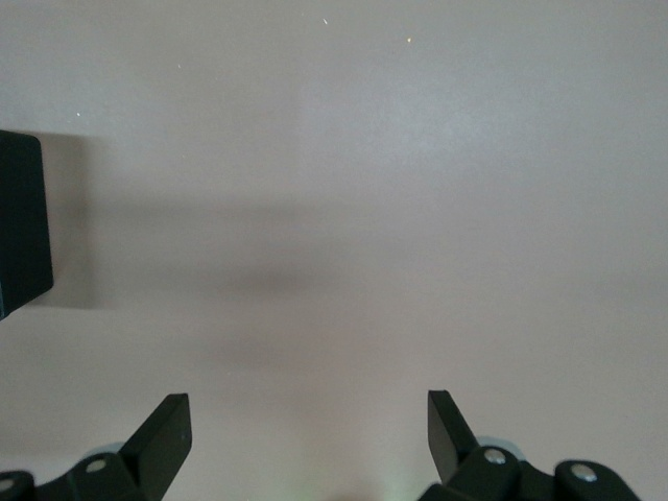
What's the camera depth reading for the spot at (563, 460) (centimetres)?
64.0
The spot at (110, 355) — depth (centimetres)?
62.3
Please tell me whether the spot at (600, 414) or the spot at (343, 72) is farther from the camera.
spot at (600, 414)
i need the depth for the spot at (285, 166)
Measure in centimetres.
55.1
